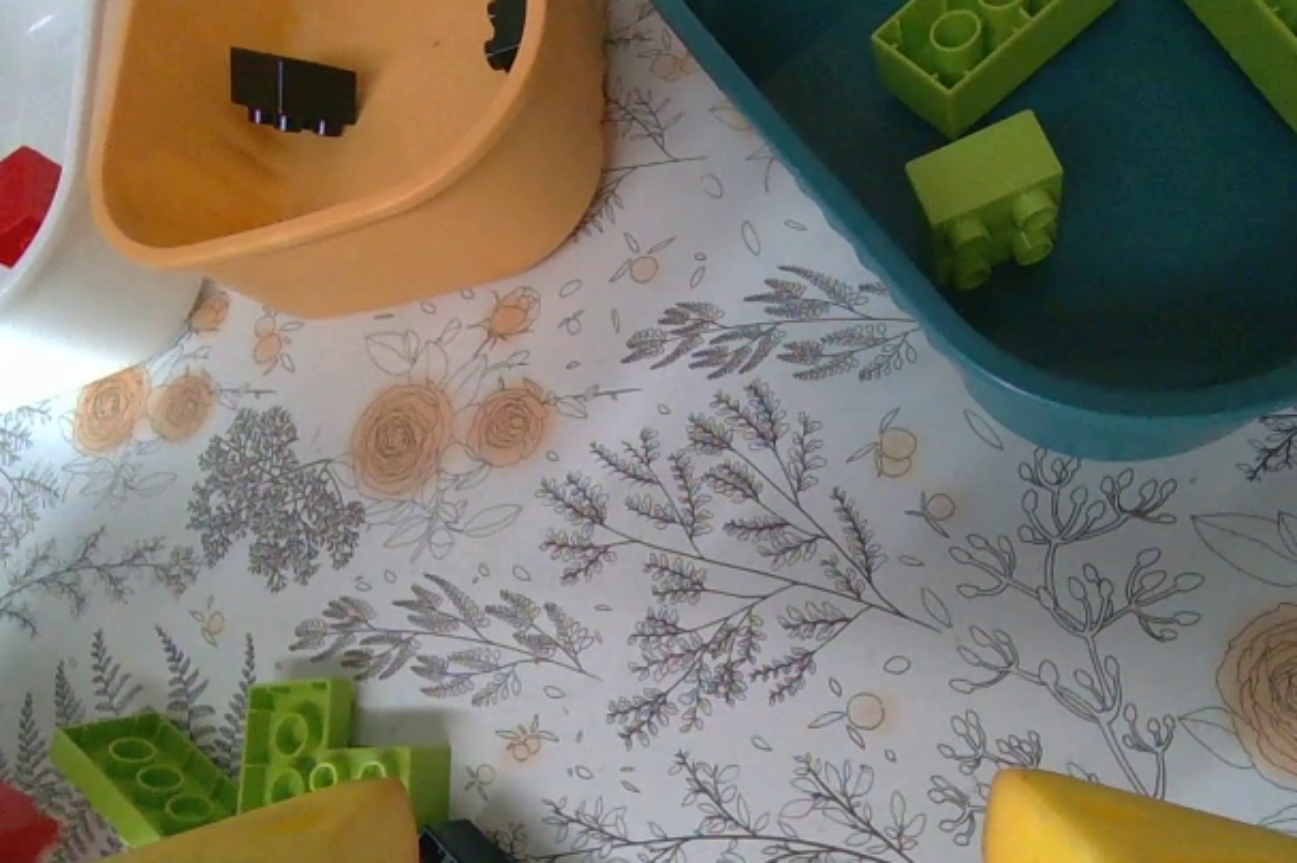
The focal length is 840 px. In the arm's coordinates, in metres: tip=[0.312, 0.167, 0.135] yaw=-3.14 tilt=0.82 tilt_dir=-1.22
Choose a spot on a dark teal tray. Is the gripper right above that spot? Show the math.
Dark teal tray: pixel (1199, 295)
Going straight down, the gripper lands at: (867, 793)
Offset right in the image ≈ 0.091 m
Offset up in the image ≈ 0.114 m
Image right, in the arm's axes = (cos(yaw), sin(yaw)) = (cos(-3.14), sin(-3.14)) = (-1.000, -0.002)
Image up, in the arm's axes = (-sin(yaw), cos(yaw)) = (0.002, -1.000)
Move = offset right × image right + offset up × image up = 0.091 × (-1.000, -0.002) + 0.114 × (0.002, -1.000) = (-0.091, -0.114) m
New position = tip + move = (0.312, 0.167) + (-0.091, -0.114) = (0.221, 0.053) m
Length of the move = √((-0.091)² + (-0.114)²) = 0.146 m
Lined up (within 0.02 m)? 0.146 ≥ 0.02, so no
